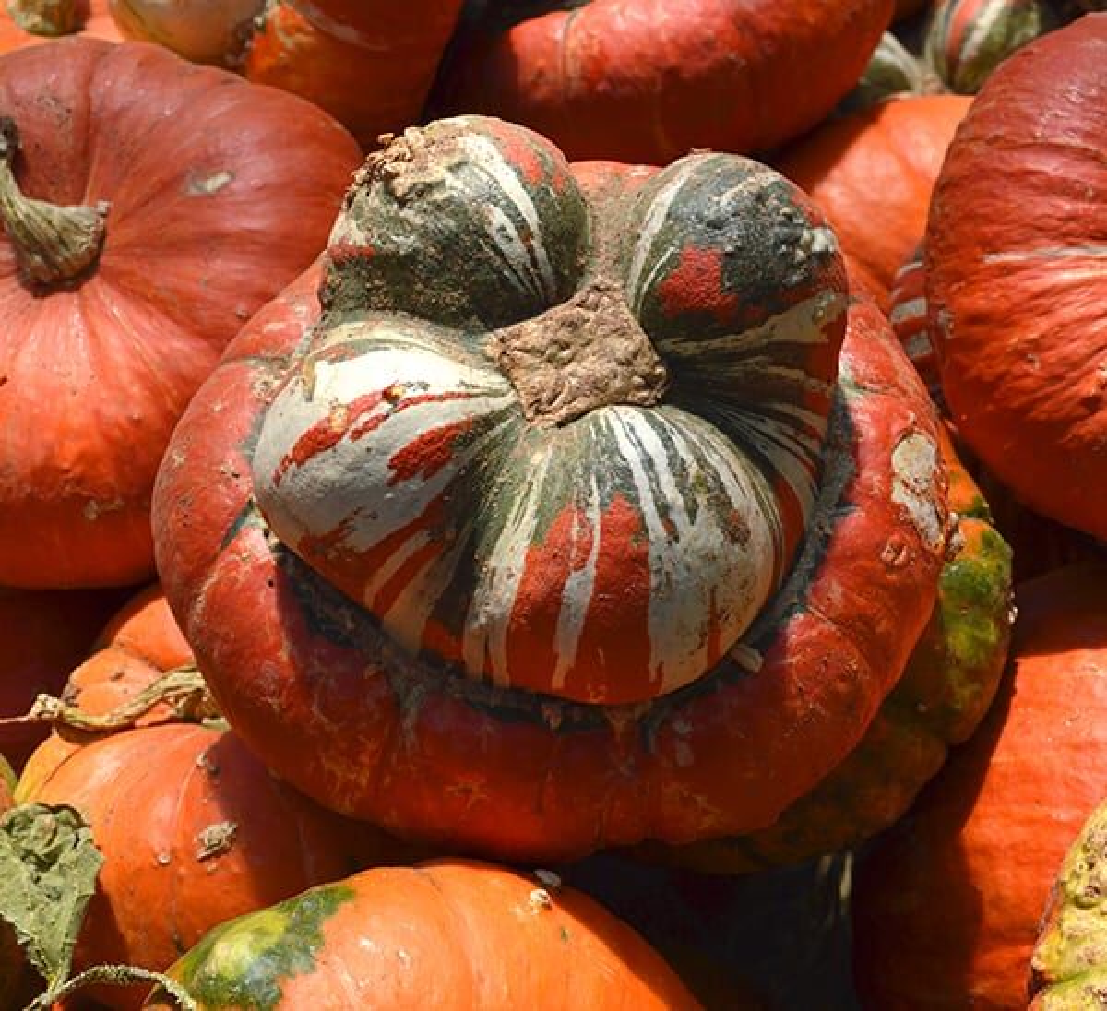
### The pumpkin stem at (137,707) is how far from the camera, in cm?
81.6cm

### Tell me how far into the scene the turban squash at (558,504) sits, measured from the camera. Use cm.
66.0cm

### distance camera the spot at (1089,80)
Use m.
0.814m

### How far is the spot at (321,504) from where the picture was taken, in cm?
66.6cm

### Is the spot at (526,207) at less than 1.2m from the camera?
Yes

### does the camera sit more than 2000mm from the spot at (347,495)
No

